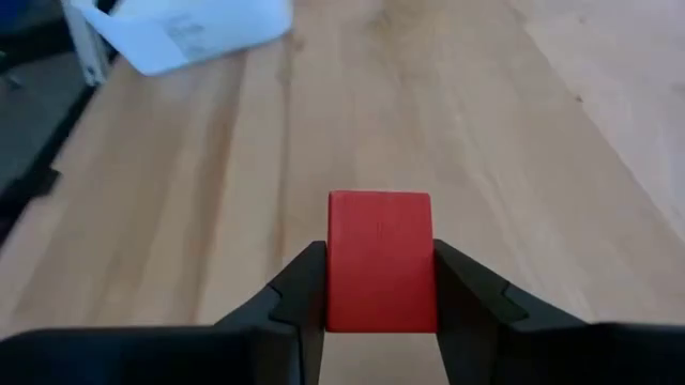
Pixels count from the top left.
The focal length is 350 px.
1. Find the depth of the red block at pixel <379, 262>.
Its depth is about 9.3 cm.
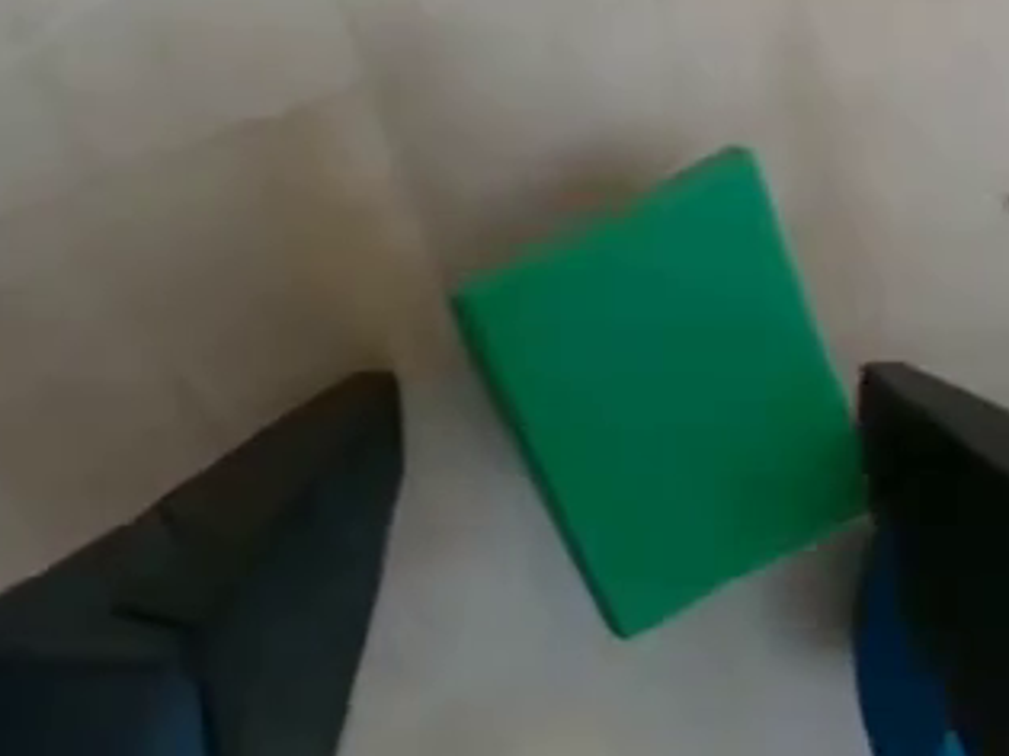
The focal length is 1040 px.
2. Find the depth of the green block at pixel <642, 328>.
Its depth is about 9.0 cm.
